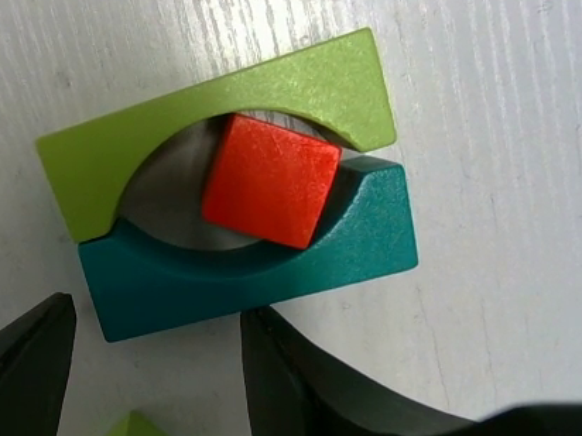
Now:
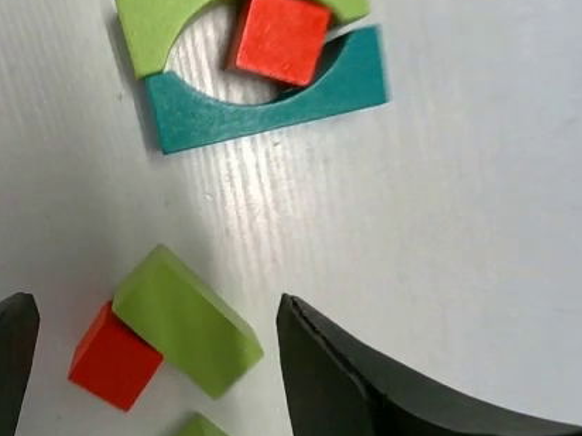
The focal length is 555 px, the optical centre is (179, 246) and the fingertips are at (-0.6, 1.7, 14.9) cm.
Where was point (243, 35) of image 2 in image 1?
[219, 180]
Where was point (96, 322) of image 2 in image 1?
out of view
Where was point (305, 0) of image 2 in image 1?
[306, 132]
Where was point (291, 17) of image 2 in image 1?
[285, 157]
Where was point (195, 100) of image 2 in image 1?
[149, 271]
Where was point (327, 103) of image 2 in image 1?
[330, 271]
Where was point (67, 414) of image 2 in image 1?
out of view
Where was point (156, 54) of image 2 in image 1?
[97, 213]
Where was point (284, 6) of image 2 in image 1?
[275, 141]
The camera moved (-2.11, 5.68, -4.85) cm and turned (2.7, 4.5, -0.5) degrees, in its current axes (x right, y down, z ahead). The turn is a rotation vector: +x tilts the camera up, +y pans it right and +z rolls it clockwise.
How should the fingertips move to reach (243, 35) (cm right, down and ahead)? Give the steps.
Match in image 1: (219, 180)
Lens distortion: small
Corrected for the turn = (219, 180) rotated by (-2.7, -4.5, 0.5) degrees = (176, 207)
Parallax in y = 207 − 35 = 172 px
Pixels from centre = 207 − 246 = -39 px
Depth = (focal length × move down − pixels from centre × move ahead) ÷ parallax = (555 × 5.68 − (-39) × (-4.85)) ÷ 172 = (3152.4 − 189.15) ÷ 172 = 2963.25 ÷ 172 = 17.2 cm
Right of the camera = (x − centre x) × depth ÷ focal length = (243 − 179) × 17.2 ÷ 555 = 2.0 cm
Down from the camera = (y − centre y) × depth ÷ focal length = (35 − 246) × 17.2 ÷ 555 = -6.5 cm
Offset = (right, down, depth) − fingertips = (2.0, -6.5, 17.2) − (-0.6, 1.7, 14.9) = (2.6, -8.2, 2.3) cm
Between the fingers? no
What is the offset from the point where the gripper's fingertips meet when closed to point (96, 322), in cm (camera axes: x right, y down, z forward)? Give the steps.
Match in image 1: out of view, so can't triangulate
Depth by eye ≈ 19.8 cm
Right of the camera = (x − centre x) × depth ÷ focal length = (96 − 179) × 19.8 ÷ 555 = -3.0 cm
Down from the camera = (y − centre y) × depth ÷ focal length = (322 − 246) × 19.8 ÷ 555 = 2.7 cm
Offset = (right, down, depth) − fingertips = (-3.0, 2.7, 19.8) − (-0.6, 1.7, 14.9) = (-2.4, 1.0, 4.9) cm
Between the fingers? no
